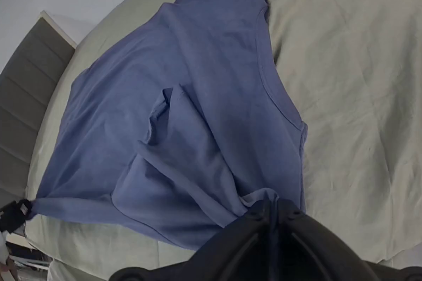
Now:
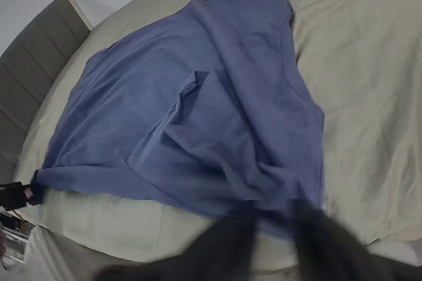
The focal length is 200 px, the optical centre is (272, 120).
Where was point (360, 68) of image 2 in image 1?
[350, 61]
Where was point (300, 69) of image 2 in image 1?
[280, 71]
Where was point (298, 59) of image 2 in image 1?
[277, 58]
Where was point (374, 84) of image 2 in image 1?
[367, 79]
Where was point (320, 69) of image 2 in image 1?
[303, 68]
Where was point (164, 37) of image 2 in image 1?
[138, 50]
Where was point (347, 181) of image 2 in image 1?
[342, 204]
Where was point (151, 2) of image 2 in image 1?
[127, 12]
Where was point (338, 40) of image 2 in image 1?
[322, 29]
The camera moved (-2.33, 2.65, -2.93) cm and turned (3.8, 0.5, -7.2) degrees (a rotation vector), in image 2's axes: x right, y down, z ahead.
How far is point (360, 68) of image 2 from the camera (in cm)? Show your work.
In image 1: (350, 61)
Lens distortion: too large to triangulate
Depth ≈ 23.9 cm
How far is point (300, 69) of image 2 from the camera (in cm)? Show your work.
In image 1: (280, 71)
Lens distortion: small
Without the rotation = (280, 71) rotated by (-3.8, -0.5, 7.2) degrees = (283, 86)
Shift in x = 283 - 300 = -17 px
Pixels from centre = 283 - 272 = 11 px
Depth = (focal length × move right - pixels from centre × move ahead) / shift = (200 × (-2.33) - 11 × (-2.93)) / (-17) = (-466 - (-32.23)) / (-17) = -433.77 / (-17) = 25.5 cm
